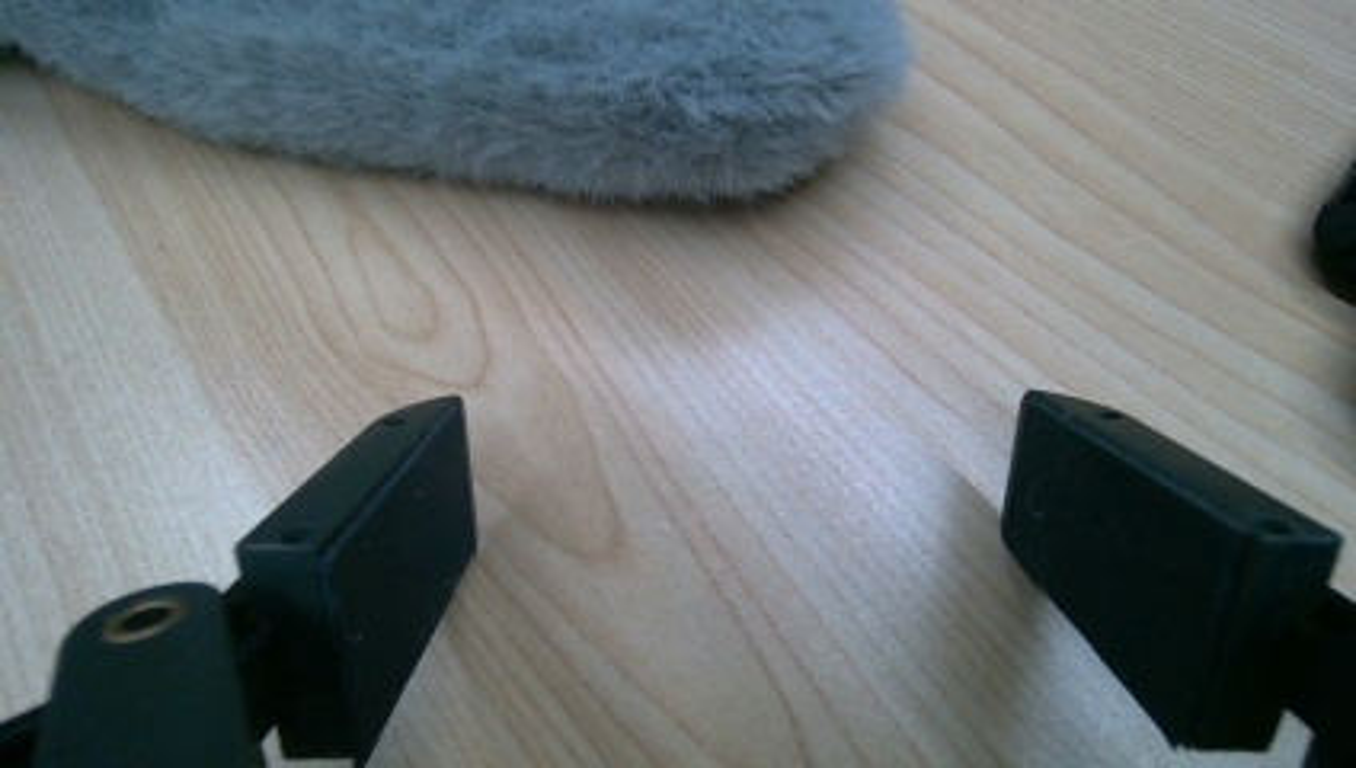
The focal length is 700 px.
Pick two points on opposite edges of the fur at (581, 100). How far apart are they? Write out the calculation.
Actual span ≈ 14.2 cm
Opposite edges: (126, 100), (890, 100)
Apparent span = 890 - 126 = 764 px
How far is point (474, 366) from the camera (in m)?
0.116
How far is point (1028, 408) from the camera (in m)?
0.083
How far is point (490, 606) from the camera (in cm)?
9.7
